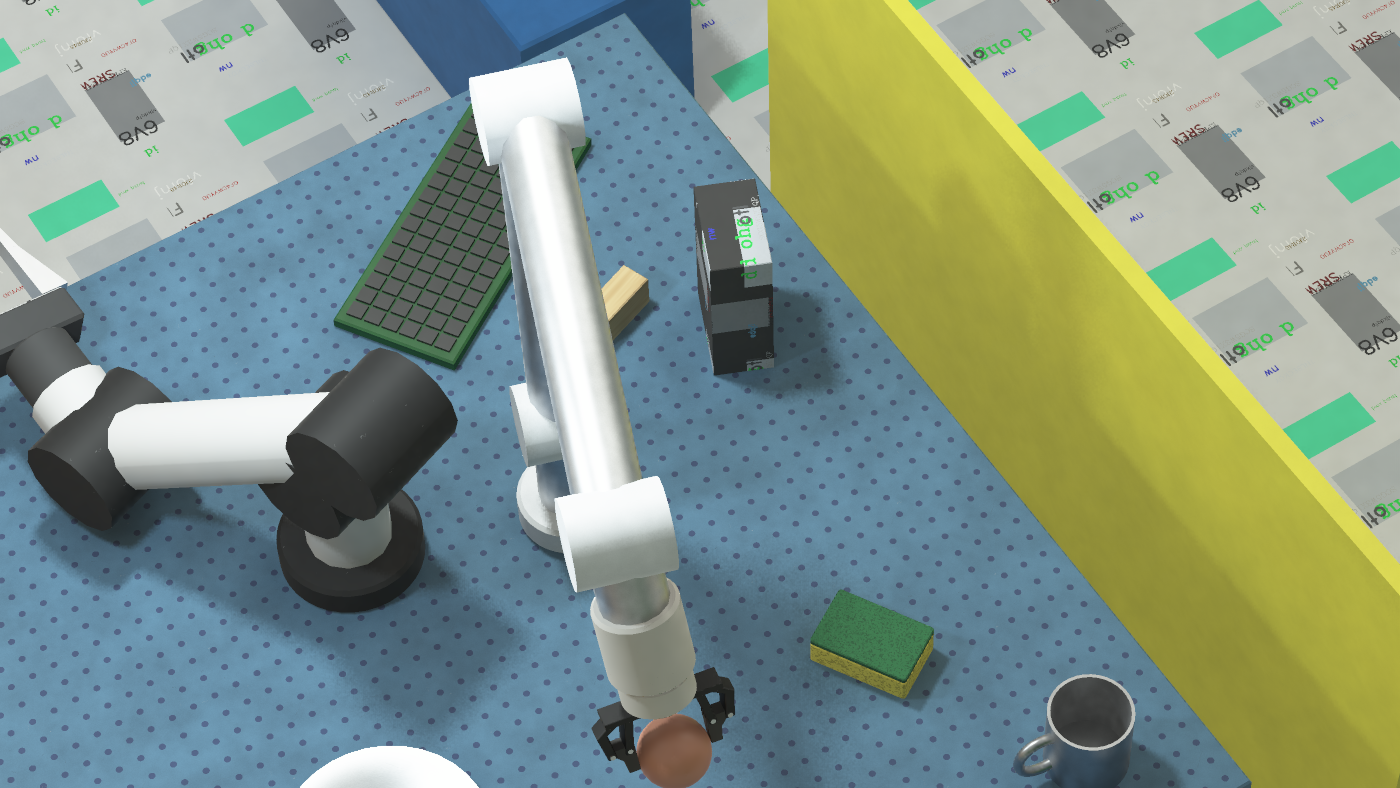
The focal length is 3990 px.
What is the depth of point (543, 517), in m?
3.670
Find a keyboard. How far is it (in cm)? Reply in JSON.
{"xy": [439, 258], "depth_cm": 386.8}
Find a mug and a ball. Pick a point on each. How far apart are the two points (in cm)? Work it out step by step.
Mug: at (1084, 735), depth: about 355.9 cm
Ball: at (674, 751), depth: about 321.7 cm
Offset across the image: about 36.4 cm
Depth offset = 355.9 - 321.7 = 34.2 cm
Straight-line distance = sqrt(offset across the image^2 + depth offset^2) = sqrt(36.4^2 + 34.2^2) = 49.9 cm
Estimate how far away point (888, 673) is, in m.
3.566
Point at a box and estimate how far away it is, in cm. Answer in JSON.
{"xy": [734, 276], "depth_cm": 367.6}
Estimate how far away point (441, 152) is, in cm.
394.7
